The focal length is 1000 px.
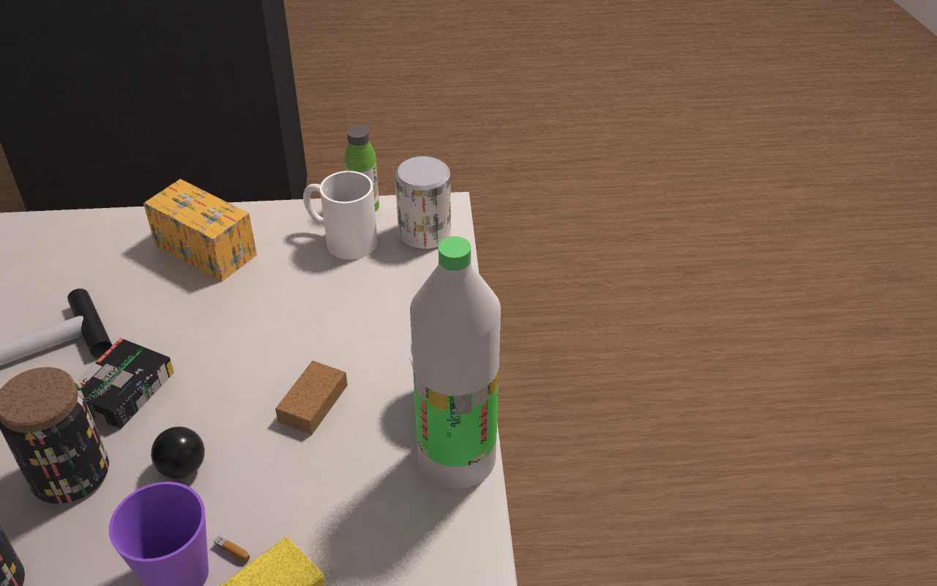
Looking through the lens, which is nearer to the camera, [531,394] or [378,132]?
[531,394]

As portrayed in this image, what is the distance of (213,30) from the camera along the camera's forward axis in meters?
2.269

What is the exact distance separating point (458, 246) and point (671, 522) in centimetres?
141.6

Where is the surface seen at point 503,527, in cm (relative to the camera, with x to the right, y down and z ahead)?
(3.7, 24.8, 105.7)

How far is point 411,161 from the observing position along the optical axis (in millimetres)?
1347

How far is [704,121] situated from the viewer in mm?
3263

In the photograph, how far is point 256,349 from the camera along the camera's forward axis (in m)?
1.245

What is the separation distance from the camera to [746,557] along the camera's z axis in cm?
208.2

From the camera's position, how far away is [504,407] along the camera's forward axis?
2376 mm

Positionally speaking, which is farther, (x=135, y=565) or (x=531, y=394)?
(x=531, y=394)

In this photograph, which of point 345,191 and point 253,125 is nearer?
point 345,191

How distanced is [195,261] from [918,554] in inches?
63.59

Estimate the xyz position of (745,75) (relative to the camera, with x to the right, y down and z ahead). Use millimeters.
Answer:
(964, -758, 3472)

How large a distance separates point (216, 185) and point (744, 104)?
1.787 meters

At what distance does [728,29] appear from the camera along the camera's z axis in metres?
3.705

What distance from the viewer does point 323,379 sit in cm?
117.4

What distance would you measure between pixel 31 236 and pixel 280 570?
27.32 inches
